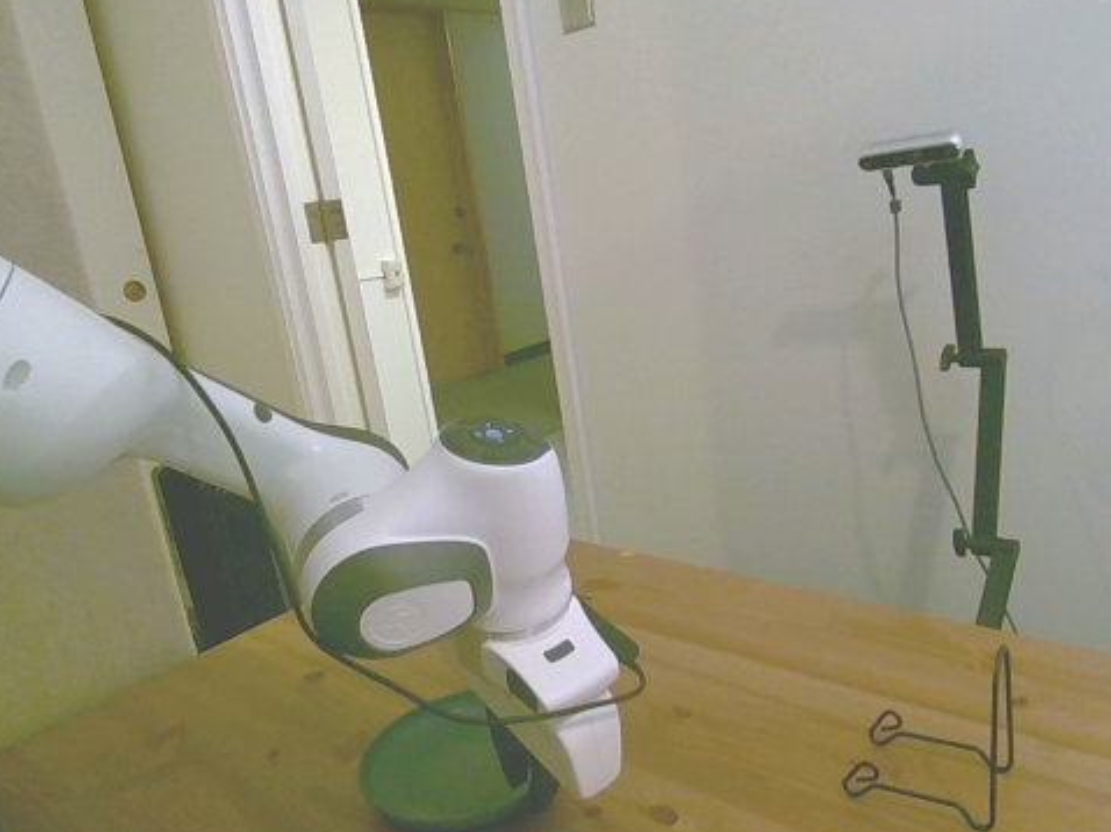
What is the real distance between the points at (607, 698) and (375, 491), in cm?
21.1
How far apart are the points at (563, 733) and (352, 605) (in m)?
0.17
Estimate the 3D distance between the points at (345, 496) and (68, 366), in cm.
19.7
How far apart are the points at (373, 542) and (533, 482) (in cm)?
10.2
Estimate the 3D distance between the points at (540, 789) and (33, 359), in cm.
47.8
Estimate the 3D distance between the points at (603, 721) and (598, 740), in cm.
1.3
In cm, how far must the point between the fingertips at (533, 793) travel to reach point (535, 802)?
3.0
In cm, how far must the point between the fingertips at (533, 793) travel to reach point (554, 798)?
3.3
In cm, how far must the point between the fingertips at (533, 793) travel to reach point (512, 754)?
4.0
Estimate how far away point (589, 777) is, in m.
0.62
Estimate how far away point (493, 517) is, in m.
0.56
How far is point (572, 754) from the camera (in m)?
0.61
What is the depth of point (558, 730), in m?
0.60
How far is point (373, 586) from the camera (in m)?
0.53
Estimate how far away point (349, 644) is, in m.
0.55
